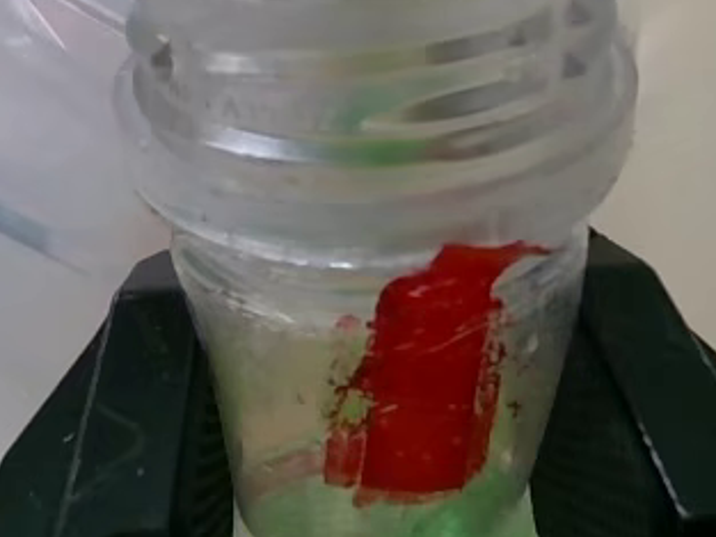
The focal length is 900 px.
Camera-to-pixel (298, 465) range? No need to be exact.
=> 72 mm
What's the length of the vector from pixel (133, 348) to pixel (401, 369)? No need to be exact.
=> 21 mm
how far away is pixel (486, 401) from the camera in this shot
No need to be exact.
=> 69 mm
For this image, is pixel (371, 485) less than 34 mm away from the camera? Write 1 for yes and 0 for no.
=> 0
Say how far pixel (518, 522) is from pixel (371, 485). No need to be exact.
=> 18 mm
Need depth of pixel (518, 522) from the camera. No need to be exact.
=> 84 mm
